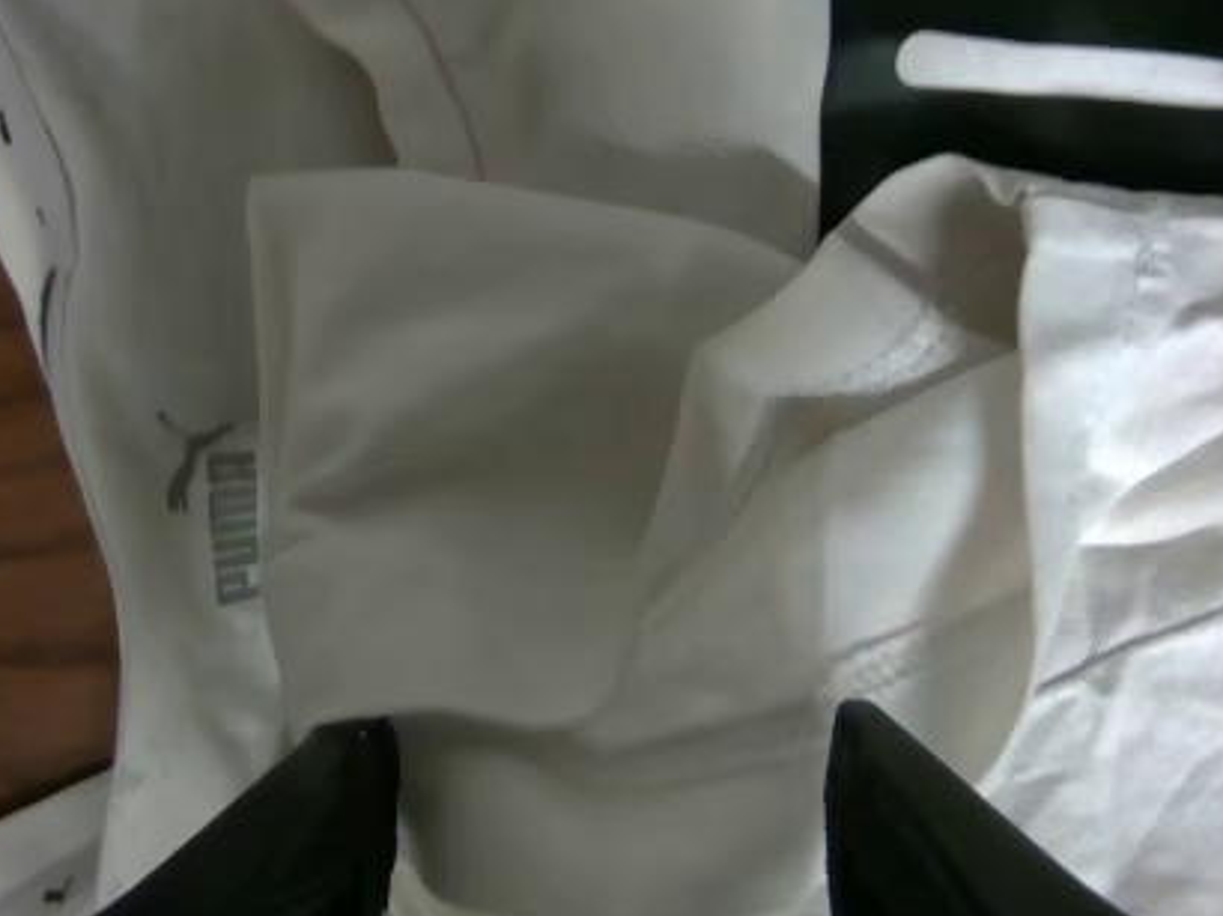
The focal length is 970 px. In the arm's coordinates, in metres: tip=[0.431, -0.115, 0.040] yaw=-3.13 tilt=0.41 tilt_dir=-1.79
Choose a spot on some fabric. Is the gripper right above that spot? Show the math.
Fabric: pixel (1045, 466)
Going straight down, the gripper lands at: (554, 620)
Gap right in the picture ≈ 0.063 m
Gap up in the picture ≈ 0.025 m
Picture right, in the arm's axes = (cos(yaw), sin(yaw)) = (cos(-3.13), sin(-3.13)) = (-1.000, -0.012)
Picture up, in the arm's axes = (-sin(yaw), cos(yaw)) = (0.012, -1.000)
Move = gap right · picture right + gap up · picture up = 0.063 · (-1.000, -0.012) + 0.025 · (0.012, -1.000) = (-0.063, -0.026) m
Target = tip + move = (0.431, -0.115) + (-0.063, -0.026) = (0.368, -0.141) m
Length of the move = √((-0.063)² + (-0.026)²) = 0.068 m
Lined up (within 0.02 m)? 0.068 ≥ 0.02, so no
